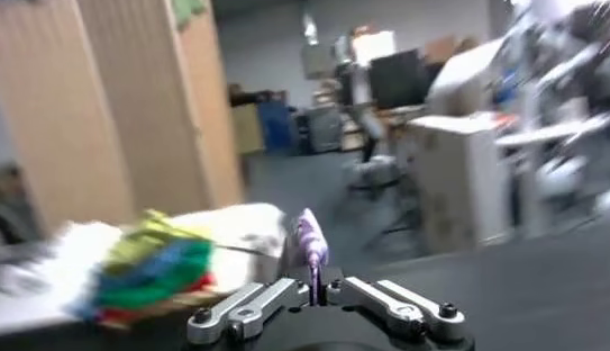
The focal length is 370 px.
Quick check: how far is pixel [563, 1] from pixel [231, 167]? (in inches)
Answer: About 259.6in.
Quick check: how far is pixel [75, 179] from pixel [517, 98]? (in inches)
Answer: About 86.2in.
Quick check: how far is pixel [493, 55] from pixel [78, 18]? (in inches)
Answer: About 94.1in.
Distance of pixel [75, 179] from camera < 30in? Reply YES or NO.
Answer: NO.
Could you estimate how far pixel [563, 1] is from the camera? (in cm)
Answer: About 616.7cm.
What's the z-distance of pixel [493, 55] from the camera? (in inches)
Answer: About 90.5in.
